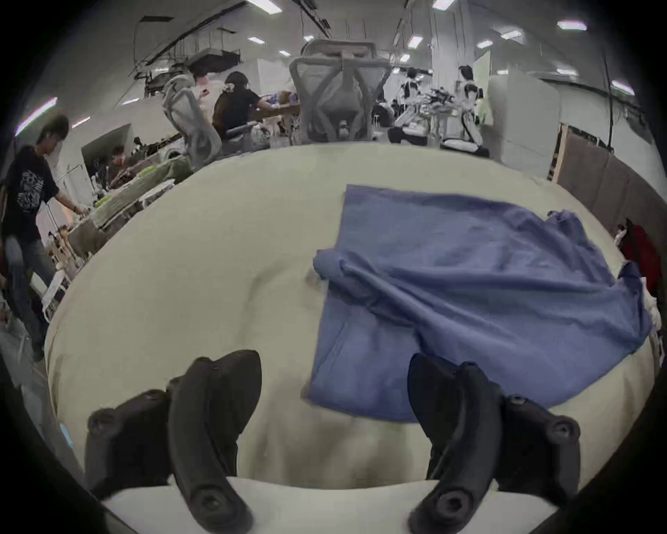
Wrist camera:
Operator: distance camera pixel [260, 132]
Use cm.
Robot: 125.9
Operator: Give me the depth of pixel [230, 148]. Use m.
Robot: 1.162
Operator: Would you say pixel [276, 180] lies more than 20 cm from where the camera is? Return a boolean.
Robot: True
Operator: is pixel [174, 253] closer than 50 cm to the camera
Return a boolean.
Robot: True
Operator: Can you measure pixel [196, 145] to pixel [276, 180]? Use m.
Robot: 1.135
